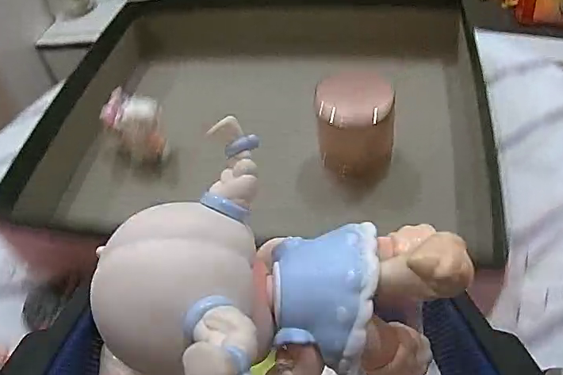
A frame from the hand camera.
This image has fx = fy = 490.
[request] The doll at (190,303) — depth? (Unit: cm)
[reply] 8.4 centimeters
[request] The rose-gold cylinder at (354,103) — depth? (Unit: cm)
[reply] 27.1 centimeters
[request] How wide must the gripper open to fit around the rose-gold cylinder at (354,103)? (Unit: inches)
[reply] 1.7 inches
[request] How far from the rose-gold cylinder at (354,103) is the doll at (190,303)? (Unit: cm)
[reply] 20.5 centimeters
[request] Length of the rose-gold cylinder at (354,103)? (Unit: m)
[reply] 0.063 meters
